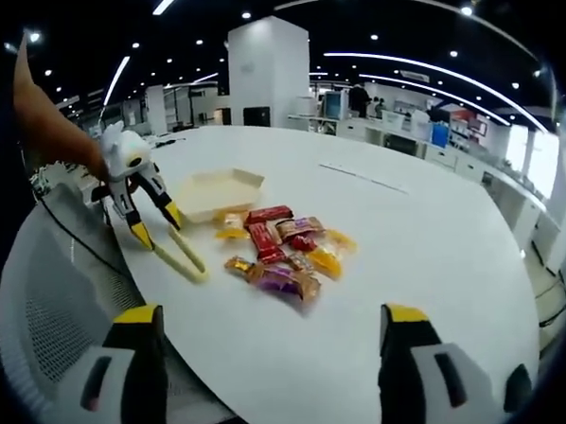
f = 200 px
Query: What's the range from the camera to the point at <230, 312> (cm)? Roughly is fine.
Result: The point at <230, 312> sits about 19 centimeters away.
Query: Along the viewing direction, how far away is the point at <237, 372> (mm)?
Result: Depth: 134 millimeters.
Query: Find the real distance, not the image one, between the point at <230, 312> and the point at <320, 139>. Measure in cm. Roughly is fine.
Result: Approximately 100 centimeters.
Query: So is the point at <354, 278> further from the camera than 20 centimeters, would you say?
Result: yes
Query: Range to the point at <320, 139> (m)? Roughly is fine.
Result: I'd estimate 1.02 meters.
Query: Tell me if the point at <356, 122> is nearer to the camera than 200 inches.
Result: yes
